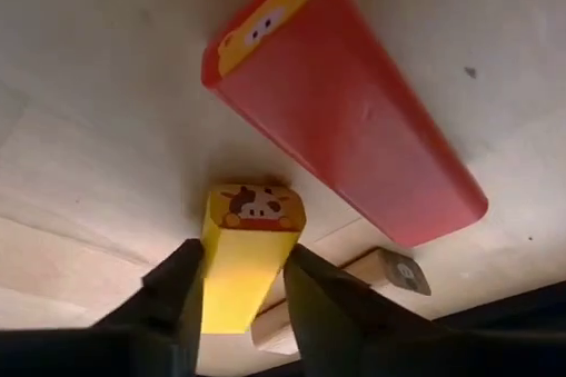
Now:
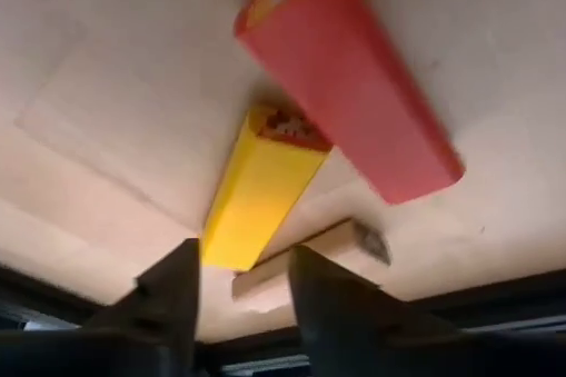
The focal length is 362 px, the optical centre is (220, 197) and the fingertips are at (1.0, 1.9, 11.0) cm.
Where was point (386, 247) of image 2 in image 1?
[421, 273]
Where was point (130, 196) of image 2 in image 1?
[118, 256]
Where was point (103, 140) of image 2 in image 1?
[75, 207]
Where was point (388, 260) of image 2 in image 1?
[428, 290]
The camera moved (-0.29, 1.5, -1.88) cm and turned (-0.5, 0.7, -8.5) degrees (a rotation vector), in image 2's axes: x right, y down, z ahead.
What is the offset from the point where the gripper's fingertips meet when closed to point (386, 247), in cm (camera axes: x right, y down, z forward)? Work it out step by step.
Same point in image 1: (421, 273)
Lens distortion: small
With the camera's turn undone = (421, 273) rotated by (0.5, -0.7, 8.5) degrees = (402, 298)
Shift in y = 298 - 247 = 51 px
Pixels from centre = 298 - 197 = 101 px
Depth = (focal length * move down - pixels from centre * move ahead) / shift = (362 * 1.5 - 101 * (-1.88)) / 51 = (543 - (-189.88)) / 51 = 732.88 / 51 = 14.4 cm
Right of the camera = (x - centre x) * depth / focal length = (386 - 220) * 14.4 / 362 = 6.6 cm
Down from the camera = (y - centre y) * depth / focal length = (247 - 197) * 14.4 / 362 = 2.0 cm
From the fingertips = (right, down, depth) - fingertips = (6.6, 2.0, 14.4) - (1.0, 1.9, 11.0) = (5.6, 0.1, 3.4) cm
Would the fingertips close on that exact spot? no
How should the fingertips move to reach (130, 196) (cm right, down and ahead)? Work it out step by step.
Same point in image 1: (118, 256)
Lens distortion: small
With the camera's turn undone = (118, 256) rotated by (0.5, -0.7, 8.5) degrees = (106, 237)
Shift in y = 237 - 196 = 41 px
Pixels from centre = 237 - 197 = 40 px
Depth = (focal length * move down - pixels from centre * move ahead) / shift = (362 * 1.5 - 40 * (-1.88)) / 41 = (543 - (-75.2)) / 41 = 618.2 / 41 = 15.1 cm
Right of the camera = (x - centre x) * depth / focal length = (130 - 220) * 15.1 / 362 = -3.8 cm
Down from the camera = (y - centre y) * depth / focal length = (196 - 197) * 15.1 / 362 = 0.0 cm
From the fingertips = (right, down, depth) - fingertips = (-3.8, 0.0, 15.1) - (1.0, 1.9, 11.0) = (-4.8, -1.9, 4.1) cm
Would the fingertips close on that exact spot? no
